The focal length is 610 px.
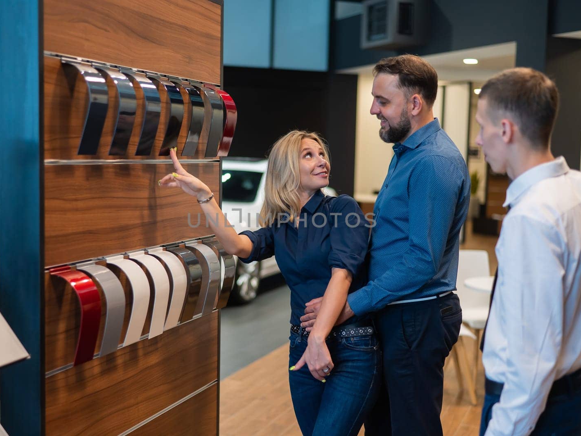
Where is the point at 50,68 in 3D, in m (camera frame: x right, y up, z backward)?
(-0.67, 0.42, -1.69)

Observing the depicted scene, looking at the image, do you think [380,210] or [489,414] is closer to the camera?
[489,414]

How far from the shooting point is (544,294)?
49.6 inches

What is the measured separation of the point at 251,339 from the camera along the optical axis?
17.3 ft

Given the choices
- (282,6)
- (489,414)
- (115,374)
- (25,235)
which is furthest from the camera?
(282,6)

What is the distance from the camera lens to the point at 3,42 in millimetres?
1747

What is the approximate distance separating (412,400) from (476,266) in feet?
9.04

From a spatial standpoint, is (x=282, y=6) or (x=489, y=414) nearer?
(x=489, y=414)

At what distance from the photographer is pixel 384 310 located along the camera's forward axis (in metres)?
2.07

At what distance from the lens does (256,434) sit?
348cm

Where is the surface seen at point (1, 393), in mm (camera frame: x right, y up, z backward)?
(-901, -549, -1875)

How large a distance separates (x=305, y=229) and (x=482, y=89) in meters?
0.85

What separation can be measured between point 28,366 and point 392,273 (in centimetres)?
115

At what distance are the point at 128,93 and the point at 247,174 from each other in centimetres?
484

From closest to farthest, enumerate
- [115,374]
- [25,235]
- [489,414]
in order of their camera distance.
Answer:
[489,414], [25,235], [115,374]

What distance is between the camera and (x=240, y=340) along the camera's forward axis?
5.23 m

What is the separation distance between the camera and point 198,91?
2194mm

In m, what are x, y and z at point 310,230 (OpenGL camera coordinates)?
(0.07, -0.04, -2.07)

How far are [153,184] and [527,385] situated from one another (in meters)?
1.39

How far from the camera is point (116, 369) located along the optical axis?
6.80ft

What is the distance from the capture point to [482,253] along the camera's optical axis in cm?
469

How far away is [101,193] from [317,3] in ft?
26.9

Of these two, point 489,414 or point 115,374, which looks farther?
point 115,374
